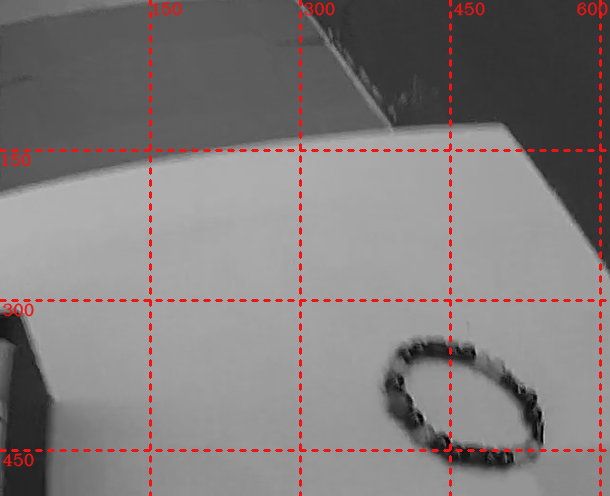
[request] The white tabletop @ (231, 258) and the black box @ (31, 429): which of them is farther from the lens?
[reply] white tabletop
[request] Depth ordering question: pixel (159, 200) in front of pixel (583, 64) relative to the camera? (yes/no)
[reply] Yes.
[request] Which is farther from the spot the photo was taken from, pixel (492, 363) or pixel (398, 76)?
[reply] pixel (398, 76)
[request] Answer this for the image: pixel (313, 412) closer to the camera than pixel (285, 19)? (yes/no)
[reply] Yes.
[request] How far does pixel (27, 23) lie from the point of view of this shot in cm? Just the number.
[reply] 111.9
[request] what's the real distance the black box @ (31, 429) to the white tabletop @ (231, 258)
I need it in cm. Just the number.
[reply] 11.8
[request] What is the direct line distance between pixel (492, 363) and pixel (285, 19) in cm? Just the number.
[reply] 118.9
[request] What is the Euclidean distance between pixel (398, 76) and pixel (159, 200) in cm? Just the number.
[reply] 86.1
